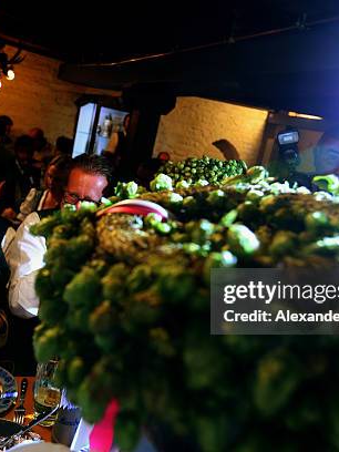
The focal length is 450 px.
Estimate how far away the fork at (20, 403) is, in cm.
142.5
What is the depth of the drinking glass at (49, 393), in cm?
135.4
